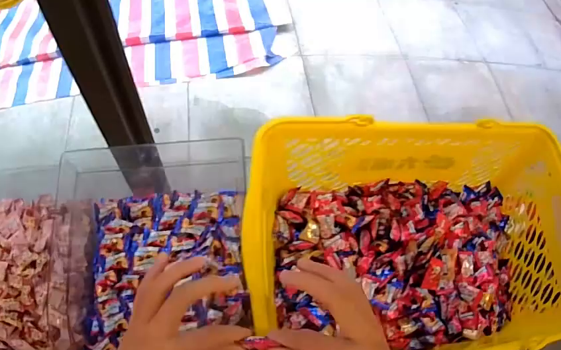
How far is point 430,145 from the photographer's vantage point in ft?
1.833

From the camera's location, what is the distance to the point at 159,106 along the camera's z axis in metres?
1.996

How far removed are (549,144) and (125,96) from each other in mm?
642

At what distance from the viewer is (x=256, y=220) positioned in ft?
1.447

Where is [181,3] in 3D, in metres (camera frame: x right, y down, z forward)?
(-0.609, -1.123, 2.411)

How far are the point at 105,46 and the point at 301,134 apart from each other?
27.0 cm

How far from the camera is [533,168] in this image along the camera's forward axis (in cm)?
56.4

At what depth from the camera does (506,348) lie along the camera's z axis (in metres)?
0.404

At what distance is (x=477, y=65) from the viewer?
2.467 metres

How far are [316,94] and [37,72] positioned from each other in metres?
1.616

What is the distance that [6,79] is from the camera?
200.9 cm

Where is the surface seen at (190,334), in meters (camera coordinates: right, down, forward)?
(-0.069, 0.127, 0.300)

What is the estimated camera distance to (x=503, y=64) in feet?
8.515

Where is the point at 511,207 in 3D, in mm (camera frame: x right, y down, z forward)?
(403, 52, 622)

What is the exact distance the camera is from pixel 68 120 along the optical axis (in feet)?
6.337

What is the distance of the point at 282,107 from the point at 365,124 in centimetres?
150.1

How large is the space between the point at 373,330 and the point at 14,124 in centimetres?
216.1
